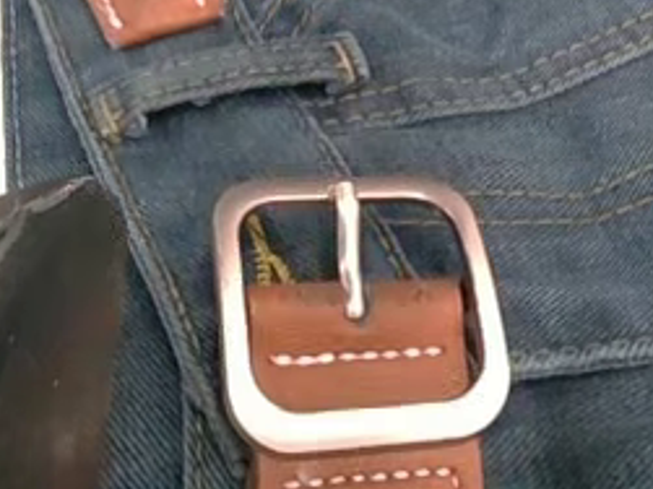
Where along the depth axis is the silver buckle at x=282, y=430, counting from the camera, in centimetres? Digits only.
12.8
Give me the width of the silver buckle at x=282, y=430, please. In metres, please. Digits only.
0.038
